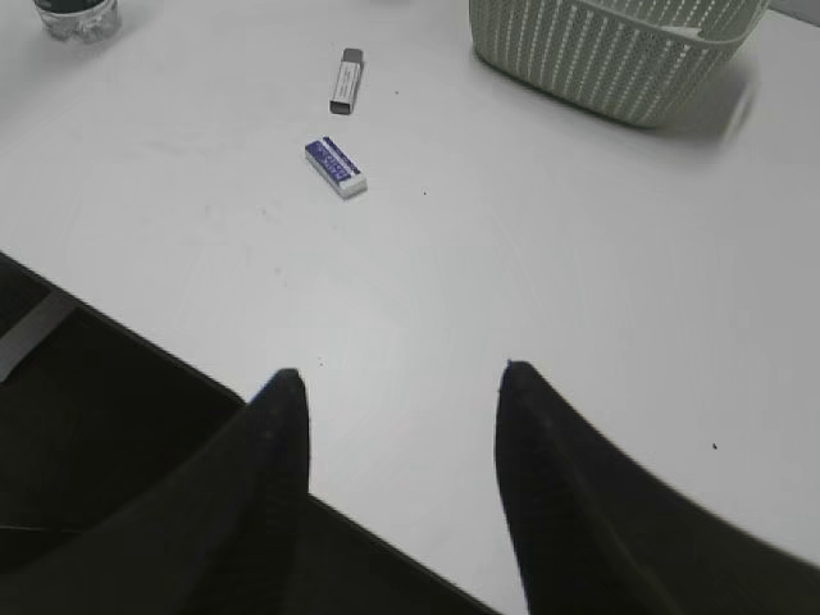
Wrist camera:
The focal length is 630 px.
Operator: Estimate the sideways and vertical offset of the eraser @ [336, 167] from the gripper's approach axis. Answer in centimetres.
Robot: Shift 4.1 cm to the left and 3.0 cm down.
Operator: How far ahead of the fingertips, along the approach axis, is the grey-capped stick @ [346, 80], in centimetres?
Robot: Estimated 39.6 cm.
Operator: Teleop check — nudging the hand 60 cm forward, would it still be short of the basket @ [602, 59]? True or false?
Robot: False
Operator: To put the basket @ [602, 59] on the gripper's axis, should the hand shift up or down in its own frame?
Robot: In the gripper frame, pointing straight at the basket @ [602, 59] requires the gripper to move up.
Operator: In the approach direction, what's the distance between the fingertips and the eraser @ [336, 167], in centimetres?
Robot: 31.9 cm more.
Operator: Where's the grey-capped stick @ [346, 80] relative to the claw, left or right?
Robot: From what I can see, left.
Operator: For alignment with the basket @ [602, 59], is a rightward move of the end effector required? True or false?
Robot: True
